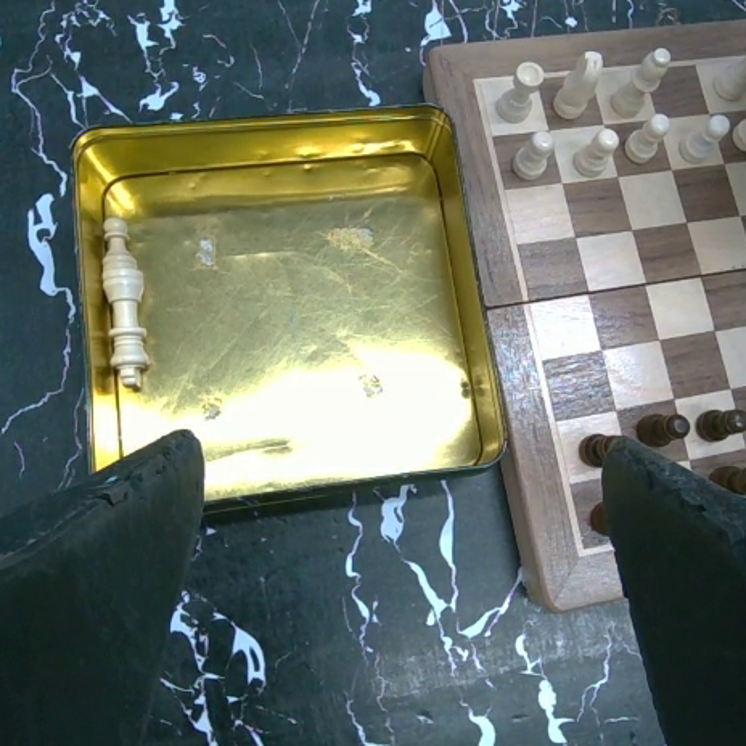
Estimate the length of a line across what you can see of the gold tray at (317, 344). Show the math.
Actual size ≈ 17.1 cm
Edge pixels: (275, 118), (300, 488)
Size in the image = √((300 - 275)² + (488 - 118)²) = 371 px
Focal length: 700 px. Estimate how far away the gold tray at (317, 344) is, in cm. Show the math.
Distance from the camera = focal length · actual size / size in the image = 700 · 17.1 / 371 = 32.3 cm
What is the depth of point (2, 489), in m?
0.315
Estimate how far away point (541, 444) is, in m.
0.323
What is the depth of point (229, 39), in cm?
37.1
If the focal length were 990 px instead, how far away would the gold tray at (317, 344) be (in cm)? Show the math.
Distance from the camera = focal length · actual size / size in the image = 990 · 17.1 / 371 = 45.6 cm
